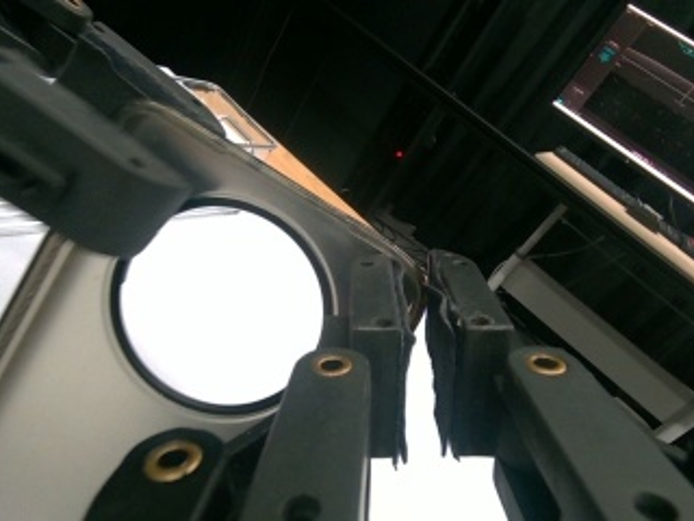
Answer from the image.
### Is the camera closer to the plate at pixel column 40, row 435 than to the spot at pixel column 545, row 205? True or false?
True

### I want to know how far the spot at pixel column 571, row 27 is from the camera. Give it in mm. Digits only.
1775

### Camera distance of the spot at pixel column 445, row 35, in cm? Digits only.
143.7

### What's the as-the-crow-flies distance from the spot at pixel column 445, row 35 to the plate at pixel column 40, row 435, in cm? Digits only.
157.1

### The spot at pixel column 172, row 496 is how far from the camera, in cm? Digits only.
4.9

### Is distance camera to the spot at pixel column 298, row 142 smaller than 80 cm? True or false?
False

